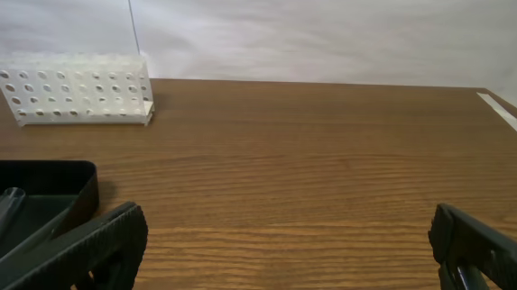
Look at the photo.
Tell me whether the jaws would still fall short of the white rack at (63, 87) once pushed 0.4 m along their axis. No
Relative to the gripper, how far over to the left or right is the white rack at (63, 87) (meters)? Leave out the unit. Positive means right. -0.333
